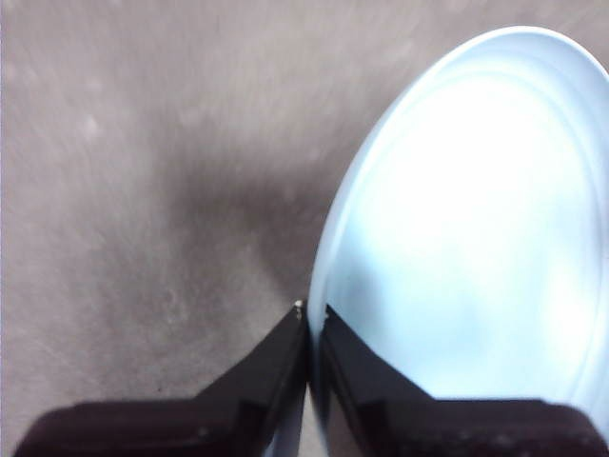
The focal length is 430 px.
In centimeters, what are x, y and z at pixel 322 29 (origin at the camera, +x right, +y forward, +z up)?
(0.8, 35.9, 16.5)

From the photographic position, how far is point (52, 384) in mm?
254

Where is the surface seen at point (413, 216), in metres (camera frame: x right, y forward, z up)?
(0.038, 0.161, 0.005)

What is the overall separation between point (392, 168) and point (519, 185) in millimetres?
74

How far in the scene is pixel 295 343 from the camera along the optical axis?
10.2 cm

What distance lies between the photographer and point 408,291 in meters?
0.16

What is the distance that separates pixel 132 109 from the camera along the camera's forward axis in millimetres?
320

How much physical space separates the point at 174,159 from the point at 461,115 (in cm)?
21.1

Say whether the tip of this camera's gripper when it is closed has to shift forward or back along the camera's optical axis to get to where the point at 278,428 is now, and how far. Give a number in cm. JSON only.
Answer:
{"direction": "back", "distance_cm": 5.1}

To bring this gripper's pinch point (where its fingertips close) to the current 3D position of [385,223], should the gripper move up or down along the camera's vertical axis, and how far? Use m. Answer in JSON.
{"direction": "up", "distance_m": 0.029}

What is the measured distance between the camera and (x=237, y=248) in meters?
0.29

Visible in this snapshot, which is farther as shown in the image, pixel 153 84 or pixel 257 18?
pixel 257 18

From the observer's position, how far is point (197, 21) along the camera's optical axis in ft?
1.16

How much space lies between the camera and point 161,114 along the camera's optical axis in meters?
0.32

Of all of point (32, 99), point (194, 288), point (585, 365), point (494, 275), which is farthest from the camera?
point (32, 99)

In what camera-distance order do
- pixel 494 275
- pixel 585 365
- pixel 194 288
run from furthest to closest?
1. pixel 194 288
2. pixel 585 365
3. pixel 494 275

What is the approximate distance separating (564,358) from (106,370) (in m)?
0.25

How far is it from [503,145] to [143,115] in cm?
25.1

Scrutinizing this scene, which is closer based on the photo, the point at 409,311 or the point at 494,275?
the point at 409,311

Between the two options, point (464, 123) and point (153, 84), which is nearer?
point (464, 123)

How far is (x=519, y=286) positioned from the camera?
196 mm

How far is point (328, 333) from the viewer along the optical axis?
0.11 meters

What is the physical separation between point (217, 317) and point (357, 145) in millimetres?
159

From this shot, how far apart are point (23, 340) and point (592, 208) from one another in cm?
32.5

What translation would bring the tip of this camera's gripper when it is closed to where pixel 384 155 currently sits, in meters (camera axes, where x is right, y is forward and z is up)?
(0.025, 0.015, 0.052)

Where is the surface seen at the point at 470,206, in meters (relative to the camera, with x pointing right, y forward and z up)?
(0.065, 0.177, 0.009)

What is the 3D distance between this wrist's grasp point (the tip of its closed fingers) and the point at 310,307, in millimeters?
18
